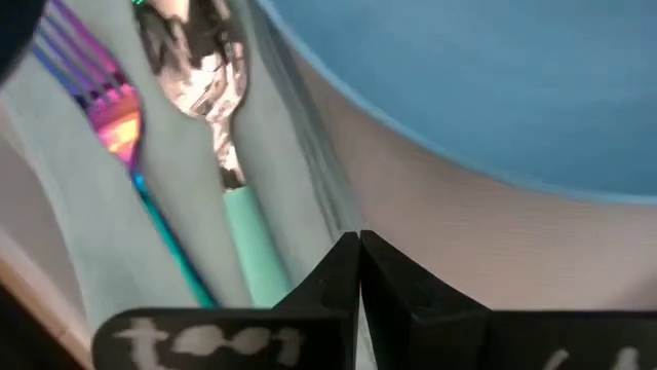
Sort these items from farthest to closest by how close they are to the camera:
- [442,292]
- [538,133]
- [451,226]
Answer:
1. [451,226]
2. [538,133]
3. [442,292]

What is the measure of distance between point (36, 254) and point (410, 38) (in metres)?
0.192

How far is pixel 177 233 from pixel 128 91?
0.203 ft

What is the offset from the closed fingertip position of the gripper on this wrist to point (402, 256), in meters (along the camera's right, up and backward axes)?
(0.008, 0.002, 0.026)

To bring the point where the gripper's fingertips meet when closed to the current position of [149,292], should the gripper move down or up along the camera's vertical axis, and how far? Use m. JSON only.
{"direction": "down", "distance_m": 0.029}

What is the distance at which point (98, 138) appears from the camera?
0.141 m

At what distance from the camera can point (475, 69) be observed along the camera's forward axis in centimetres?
11.2

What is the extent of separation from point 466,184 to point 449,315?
0.262 ft

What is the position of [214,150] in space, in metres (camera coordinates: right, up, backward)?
(-0.047, 0.015, -0.134)

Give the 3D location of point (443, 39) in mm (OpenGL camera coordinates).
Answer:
(39, 50, -112)

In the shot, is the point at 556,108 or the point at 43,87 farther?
the point at 43,87

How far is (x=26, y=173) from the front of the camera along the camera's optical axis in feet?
0.489

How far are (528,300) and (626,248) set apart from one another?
4.0cm

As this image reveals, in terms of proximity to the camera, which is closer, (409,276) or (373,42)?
(409,276)

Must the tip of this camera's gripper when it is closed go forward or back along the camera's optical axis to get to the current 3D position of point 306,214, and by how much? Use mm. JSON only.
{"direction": "forward", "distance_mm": 24}

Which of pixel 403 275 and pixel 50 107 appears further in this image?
pixel 50 107

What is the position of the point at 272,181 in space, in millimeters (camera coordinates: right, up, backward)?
(-23, 3, -132)

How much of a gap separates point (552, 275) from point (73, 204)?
8.05 inches

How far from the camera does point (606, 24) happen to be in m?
0.107

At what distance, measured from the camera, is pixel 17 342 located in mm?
163

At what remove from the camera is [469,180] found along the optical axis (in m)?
0.126

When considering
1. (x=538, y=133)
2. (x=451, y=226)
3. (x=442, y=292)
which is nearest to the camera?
(x=442, y=292)

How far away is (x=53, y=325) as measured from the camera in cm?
16.4

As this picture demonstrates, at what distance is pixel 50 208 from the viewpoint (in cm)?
15.1

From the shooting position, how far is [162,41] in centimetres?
12.7

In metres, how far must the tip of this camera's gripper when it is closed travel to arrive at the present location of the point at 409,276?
0.038

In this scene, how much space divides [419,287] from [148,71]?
0.130 metres
